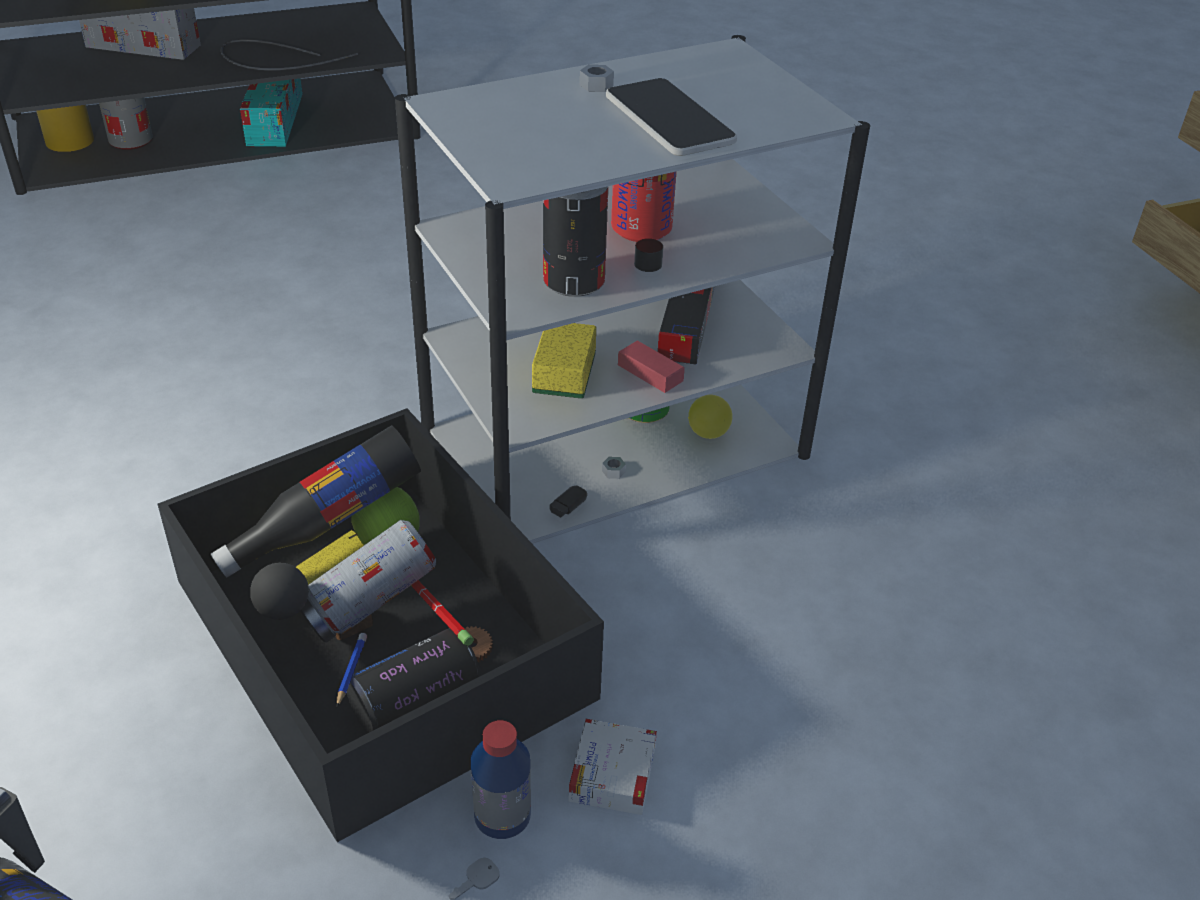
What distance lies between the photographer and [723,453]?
159.9 centimetres

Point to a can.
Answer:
[575, 242]

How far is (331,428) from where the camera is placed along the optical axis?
5.330ft

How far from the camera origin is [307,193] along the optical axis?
2088 mm

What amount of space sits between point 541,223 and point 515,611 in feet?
1.448

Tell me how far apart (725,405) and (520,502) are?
0.958ft

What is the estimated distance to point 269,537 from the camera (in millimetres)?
1311

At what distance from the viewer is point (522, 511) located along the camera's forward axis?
4.940 feet

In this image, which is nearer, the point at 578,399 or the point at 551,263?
the point at 551,263

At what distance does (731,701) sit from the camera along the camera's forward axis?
1.306m

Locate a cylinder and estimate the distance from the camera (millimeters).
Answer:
(648,255), 1349 millimeters

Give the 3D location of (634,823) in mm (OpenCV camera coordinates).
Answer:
(33, 355, 1192)

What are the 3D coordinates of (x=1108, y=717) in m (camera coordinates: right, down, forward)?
(0.529, 0.278, 1.304)

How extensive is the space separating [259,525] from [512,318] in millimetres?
344

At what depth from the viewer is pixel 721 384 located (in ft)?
4.793

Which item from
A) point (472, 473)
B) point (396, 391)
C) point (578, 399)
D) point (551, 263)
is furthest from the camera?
point (396, 391)

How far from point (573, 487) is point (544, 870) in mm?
501

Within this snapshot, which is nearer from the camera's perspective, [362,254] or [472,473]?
[472,473]

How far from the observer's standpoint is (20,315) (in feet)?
5.894
